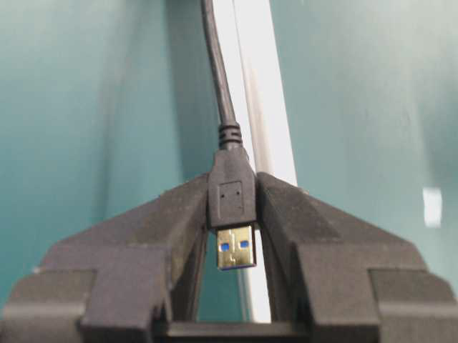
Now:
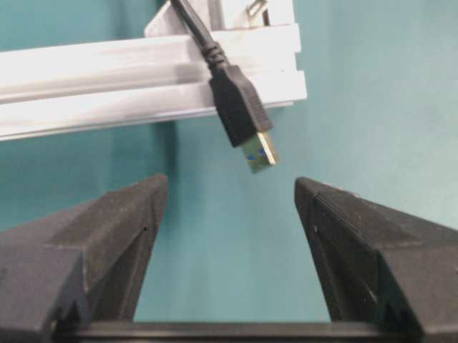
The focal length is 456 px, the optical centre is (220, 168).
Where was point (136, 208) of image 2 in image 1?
on the gripper
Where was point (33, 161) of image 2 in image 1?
out of view
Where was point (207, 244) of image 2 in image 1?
out of view
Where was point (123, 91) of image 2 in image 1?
out of view
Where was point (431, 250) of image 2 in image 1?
on the gripper
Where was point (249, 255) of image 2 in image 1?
out of view
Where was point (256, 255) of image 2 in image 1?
out of view
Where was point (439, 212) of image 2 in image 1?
out of view
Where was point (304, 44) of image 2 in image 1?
out of view
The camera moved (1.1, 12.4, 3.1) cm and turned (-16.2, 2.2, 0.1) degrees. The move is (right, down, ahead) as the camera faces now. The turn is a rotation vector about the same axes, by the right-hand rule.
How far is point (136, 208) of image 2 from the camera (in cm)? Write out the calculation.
Match in image 1: it moves with the camera, so can't triangulate
Depth ≈ 9.8 cm
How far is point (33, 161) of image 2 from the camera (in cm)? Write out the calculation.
Match in image 1: out of view, so can't triangulate
Depth ≈ 19.3 cm
